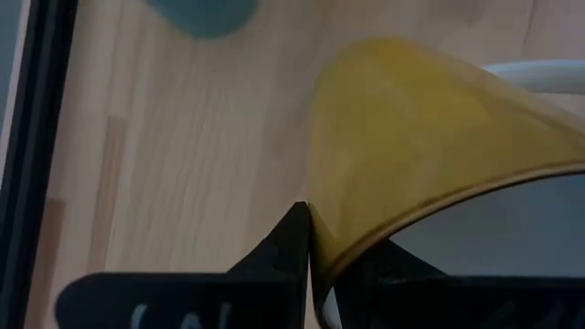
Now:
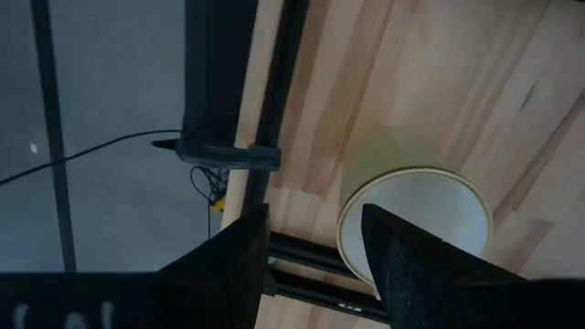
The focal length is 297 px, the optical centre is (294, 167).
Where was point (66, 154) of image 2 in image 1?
out of view
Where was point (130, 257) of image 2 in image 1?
out of view
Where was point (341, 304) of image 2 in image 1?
out of view
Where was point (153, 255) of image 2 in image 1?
out of view
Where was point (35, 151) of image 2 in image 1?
out of view
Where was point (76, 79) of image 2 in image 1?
out of view
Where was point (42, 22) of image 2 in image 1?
out of view
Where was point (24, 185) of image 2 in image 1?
out of view
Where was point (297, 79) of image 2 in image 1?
out of view
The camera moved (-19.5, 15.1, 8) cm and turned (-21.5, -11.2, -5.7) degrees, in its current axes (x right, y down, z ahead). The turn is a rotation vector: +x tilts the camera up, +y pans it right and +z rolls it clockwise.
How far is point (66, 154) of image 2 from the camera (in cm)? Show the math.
In image 1: out of view, so can't triangulate
Depth by eye ~ 138.7 cm
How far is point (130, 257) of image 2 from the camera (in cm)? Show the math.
In image 1: out of view, so can't triangulate
Depth by eye ~ 156.4 cm
